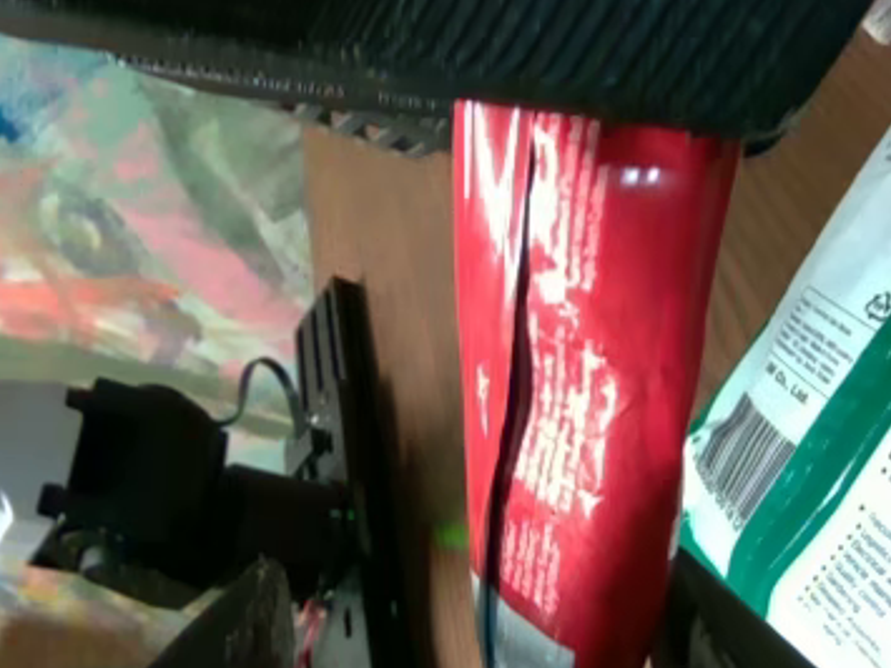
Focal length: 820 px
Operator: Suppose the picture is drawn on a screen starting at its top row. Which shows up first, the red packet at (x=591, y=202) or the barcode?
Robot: the red packet
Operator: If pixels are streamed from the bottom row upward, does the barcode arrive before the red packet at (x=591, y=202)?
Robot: yes
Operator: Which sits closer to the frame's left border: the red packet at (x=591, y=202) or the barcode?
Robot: the red packet
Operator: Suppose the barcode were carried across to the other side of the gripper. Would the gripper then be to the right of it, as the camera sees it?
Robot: yes
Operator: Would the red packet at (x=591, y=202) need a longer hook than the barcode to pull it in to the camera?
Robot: no
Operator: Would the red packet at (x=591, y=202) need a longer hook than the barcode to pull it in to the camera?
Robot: no
